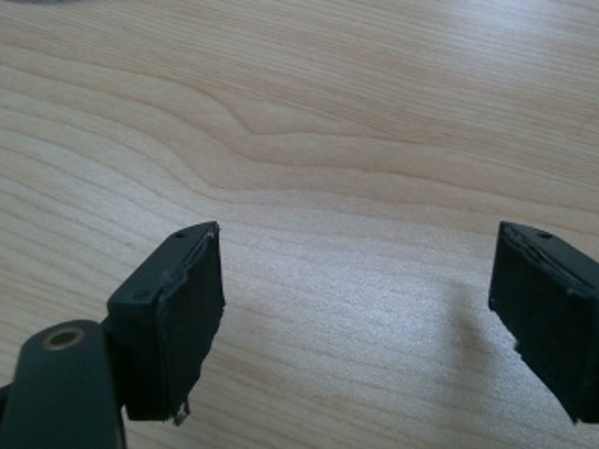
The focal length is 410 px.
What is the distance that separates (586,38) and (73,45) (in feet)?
0.690

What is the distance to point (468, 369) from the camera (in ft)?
0.354

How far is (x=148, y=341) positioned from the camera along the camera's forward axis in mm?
65

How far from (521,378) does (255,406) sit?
0.235 feet

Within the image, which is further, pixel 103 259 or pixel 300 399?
pixel 103 259

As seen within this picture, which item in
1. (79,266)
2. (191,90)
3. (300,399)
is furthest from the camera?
(191,90)

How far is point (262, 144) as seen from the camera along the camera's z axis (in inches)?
5.73

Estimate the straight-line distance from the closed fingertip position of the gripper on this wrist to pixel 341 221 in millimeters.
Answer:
20

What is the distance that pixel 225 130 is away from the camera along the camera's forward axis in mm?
150

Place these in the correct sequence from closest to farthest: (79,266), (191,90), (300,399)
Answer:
(300,399) → (79,266) → (191,90)

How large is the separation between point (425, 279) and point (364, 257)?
0.020 metres

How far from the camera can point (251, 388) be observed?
0.112 metres

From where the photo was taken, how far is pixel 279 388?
0.111 metres

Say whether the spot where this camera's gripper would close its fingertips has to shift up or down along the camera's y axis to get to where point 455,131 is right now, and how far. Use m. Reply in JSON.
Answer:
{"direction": "up", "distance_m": 0.039}

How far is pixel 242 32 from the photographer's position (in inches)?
6.74

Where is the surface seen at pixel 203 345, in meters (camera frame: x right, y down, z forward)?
(-0.019, 0.024, 0.083)

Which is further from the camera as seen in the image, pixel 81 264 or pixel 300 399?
pixel 81 264

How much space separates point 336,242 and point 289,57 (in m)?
0.082

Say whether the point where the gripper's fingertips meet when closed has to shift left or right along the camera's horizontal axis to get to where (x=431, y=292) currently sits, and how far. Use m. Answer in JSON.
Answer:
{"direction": "right", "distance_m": 0.024}

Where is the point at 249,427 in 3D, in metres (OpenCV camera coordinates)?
(-0.013, 0.053, 0.108)

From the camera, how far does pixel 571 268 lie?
0.070 meters

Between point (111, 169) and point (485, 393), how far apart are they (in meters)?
0.140

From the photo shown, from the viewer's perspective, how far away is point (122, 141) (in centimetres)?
15.3

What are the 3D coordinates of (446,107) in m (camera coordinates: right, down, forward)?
(0.053, -0.042, 0.145)

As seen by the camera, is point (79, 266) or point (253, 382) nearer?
point (253, 382)

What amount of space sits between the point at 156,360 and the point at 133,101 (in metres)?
0.124

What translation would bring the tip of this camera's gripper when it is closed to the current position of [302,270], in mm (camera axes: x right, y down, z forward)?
(-14, 8, 13)
